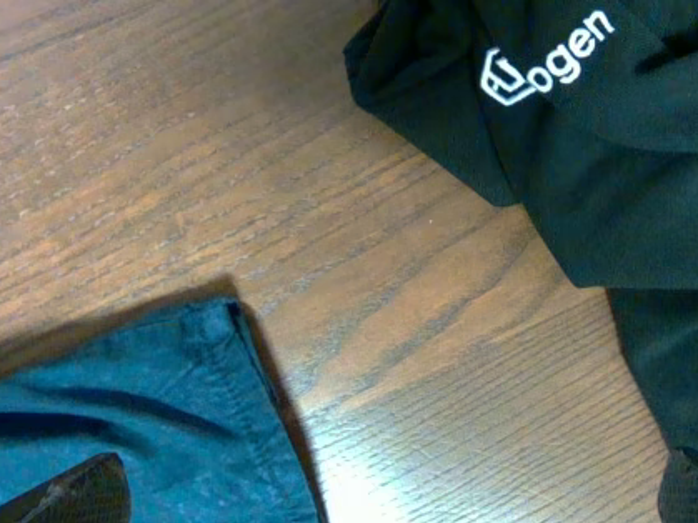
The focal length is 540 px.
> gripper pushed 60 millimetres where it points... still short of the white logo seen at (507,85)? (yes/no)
Yes.
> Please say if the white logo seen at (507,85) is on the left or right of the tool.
Right.
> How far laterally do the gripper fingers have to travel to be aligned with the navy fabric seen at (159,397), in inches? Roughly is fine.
Left by 4 inches.
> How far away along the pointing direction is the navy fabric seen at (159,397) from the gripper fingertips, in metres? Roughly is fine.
0.12 metres.
